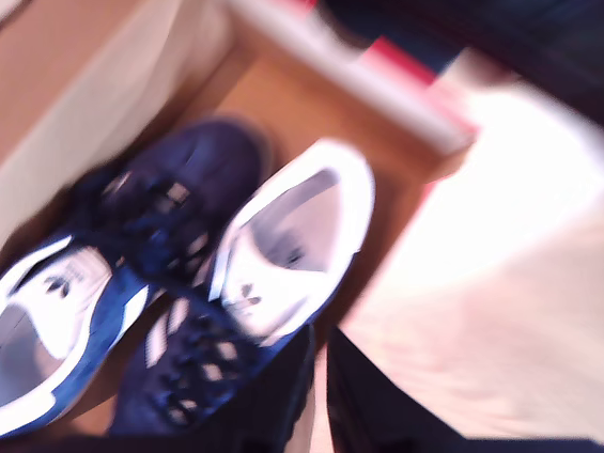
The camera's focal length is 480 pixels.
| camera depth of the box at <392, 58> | 28.6 centimetres. |
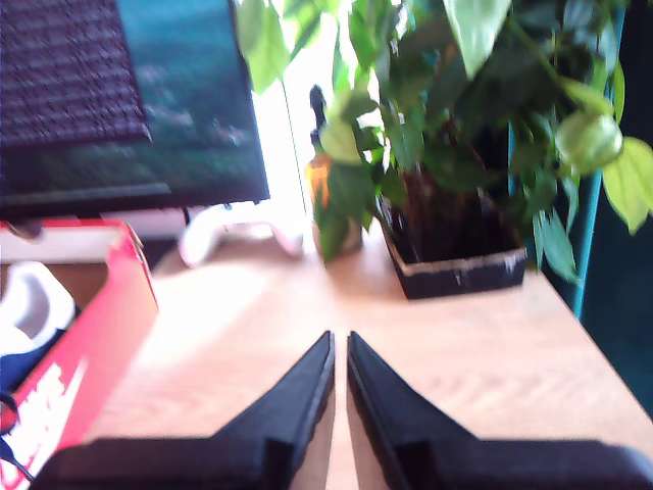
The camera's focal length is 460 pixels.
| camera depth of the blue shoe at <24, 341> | 33.9 centimetres. |
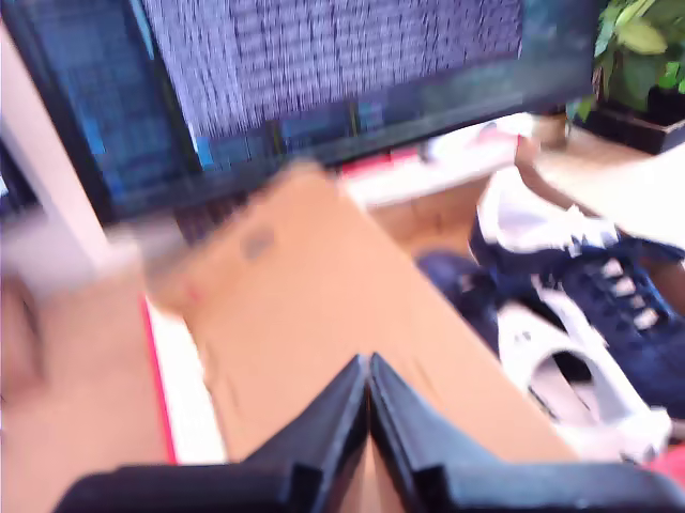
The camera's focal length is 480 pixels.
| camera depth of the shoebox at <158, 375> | 39.1 centimetres. |
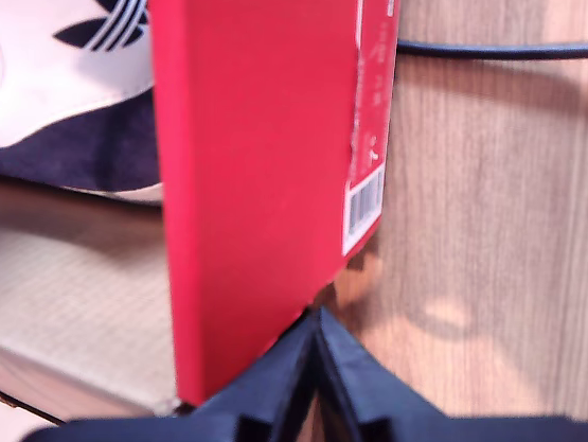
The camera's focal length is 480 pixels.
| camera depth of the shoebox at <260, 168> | 8.8 centimetres. |
